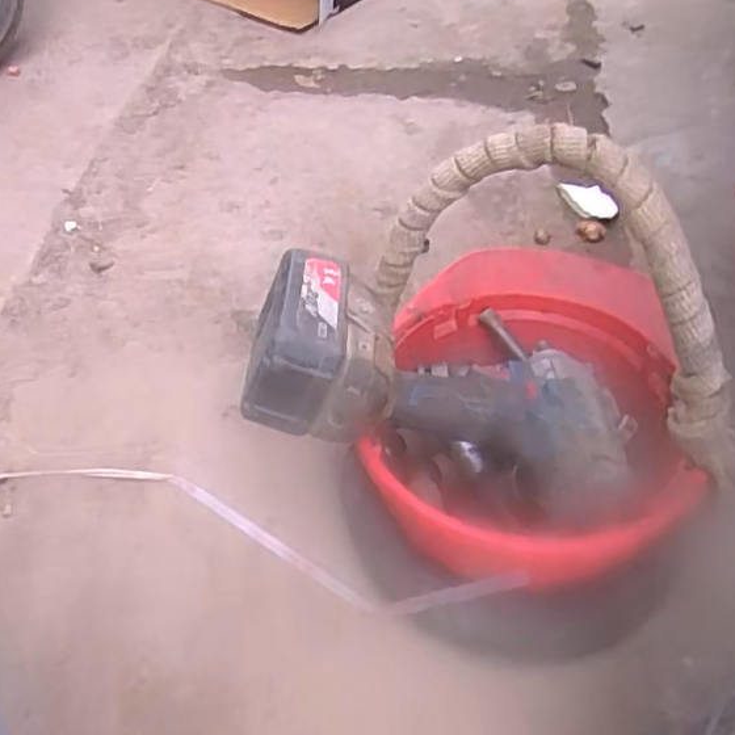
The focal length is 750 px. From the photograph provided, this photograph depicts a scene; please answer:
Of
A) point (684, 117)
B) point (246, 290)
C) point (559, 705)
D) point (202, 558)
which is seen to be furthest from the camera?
point (684, 117)

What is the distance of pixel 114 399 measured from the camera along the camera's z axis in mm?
698

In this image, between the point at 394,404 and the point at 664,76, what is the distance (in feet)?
2.711

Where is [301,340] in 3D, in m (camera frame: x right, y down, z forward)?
(-0.039, -0.016, 0.431)

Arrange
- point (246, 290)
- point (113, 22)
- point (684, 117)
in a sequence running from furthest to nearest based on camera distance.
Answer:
point (113, 22)
point (684, 117)
point (246, 290)

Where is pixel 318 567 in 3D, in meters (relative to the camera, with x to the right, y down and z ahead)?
(-0.040, 0.152, 0.586)

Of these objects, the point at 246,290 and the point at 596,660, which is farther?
the point at 246,290

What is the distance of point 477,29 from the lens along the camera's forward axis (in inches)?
45.83

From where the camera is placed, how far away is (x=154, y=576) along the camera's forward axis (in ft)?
1.927

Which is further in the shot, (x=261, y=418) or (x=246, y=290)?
(x=246, y=290)

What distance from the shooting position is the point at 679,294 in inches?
16.29

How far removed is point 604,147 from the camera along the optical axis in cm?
38.6

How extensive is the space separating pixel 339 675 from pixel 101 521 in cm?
23.2

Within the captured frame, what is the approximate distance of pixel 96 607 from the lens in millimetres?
570

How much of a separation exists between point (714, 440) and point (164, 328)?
20.17 inches

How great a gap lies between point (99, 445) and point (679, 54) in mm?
961

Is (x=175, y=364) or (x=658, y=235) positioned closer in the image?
(x=658, y=235)

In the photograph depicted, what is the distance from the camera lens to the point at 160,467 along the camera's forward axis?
2.116ft

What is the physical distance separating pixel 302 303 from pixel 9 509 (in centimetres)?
35.5

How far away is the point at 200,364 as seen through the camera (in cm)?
73.4

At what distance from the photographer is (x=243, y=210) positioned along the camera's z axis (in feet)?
2.909

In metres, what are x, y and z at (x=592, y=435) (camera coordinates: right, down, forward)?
(0.136, 0.041, 0.493)

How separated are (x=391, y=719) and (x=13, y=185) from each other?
754 millimetres
